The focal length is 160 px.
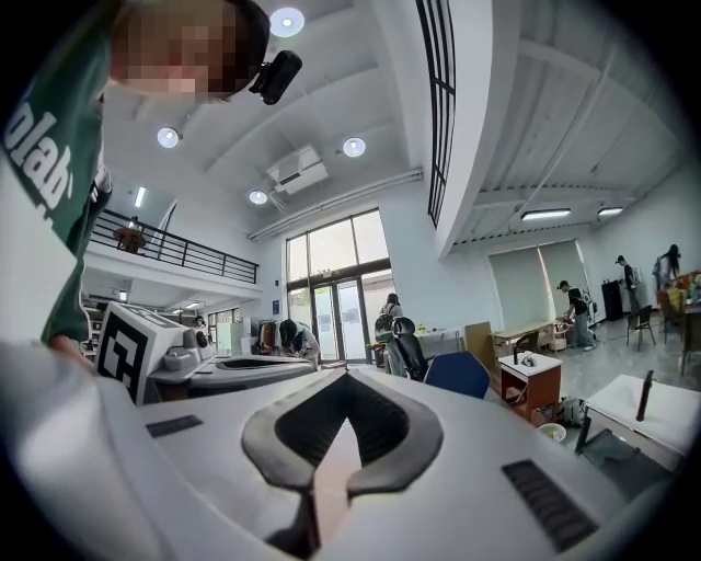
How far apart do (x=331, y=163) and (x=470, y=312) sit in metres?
4.889

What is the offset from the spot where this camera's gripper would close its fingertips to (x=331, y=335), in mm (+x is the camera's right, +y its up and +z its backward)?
(-516, -1330, -4263)

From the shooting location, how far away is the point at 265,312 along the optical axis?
473.9cm

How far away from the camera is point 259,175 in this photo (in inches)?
146.60

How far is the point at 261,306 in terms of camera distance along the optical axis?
4838mm

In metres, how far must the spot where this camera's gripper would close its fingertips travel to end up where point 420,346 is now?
1.241

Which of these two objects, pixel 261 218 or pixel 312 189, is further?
pixel 261 218

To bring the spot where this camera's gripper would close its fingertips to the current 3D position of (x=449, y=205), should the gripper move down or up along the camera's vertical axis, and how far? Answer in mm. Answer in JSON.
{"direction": "up", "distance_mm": 1199}

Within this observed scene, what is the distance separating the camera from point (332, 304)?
4529mm

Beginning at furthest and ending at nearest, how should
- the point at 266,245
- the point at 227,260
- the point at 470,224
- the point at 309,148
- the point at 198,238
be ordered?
the point at 266,245
the point at 227,260
the point at 198,238
the point at 309,148
the point at 470,224

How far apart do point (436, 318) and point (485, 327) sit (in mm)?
1098

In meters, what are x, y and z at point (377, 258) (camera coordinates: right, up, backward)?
(0.707, 0.711, -4.317)

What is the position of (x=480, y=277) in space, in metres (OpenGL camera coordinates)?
(2.907, 0.161, -3.162)

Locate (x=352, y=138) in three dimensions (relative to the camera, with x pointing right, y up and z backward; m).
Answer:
(0.031, 2.951, -2.700)

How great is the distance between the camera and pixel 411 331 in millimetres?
1252

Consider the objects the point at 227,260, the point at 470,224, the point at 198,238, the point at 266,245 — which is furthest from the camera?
the point at 266,245

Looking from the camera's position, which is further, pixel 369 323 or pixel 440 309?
pixel 369 323

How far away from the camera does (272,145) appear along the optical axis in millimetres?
2996

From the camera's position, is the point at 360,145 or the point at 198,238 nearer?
the point at 360,145

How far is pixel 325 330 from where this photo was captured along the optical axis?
4452 millimetres

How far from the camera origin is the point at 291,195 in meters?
4.564

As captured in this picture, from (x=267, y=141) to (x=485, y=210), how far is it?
4.707 m

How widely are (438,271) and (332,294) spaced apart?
2789mm

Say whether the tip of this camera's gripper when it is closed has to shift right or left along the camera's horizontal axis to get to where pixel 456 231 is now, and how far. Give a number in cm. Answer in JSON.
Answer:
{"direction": "right", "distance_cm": 171.1}

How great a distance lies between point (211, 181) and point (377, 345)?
6.186 metres

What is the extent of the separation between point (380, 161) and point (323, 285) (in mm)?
3763

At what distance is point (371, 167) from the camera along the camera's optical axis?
394.8cm
